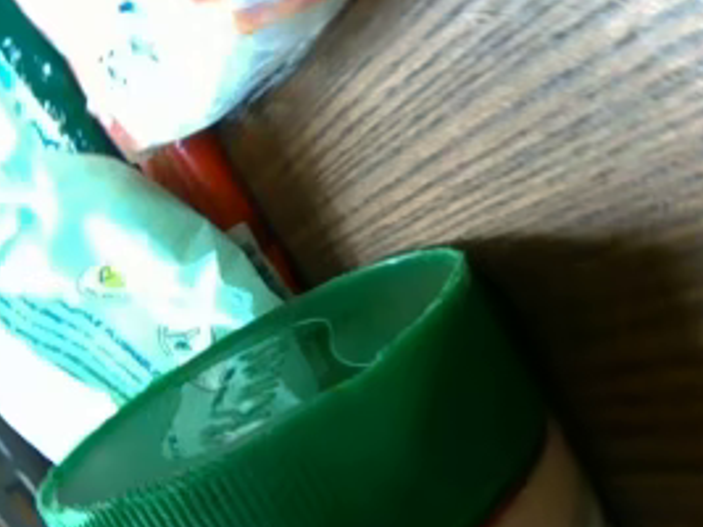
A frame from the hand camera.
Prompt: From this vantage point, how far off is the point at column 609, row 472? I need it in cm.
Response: 12.6 cm.

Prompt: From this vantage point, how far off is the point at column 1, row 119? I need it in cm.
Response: 22.4 cm.

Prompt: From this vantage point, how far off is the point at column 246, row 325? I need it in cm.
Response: 13.6 cm.

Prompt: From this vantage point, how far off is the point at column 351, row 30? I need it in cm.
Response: 12.2 cm.

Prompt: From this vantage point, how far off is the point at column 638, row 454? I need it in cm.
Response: 11.8 cm.

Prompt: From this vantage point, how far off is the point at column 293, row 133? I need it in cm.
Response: 14.9 cm.

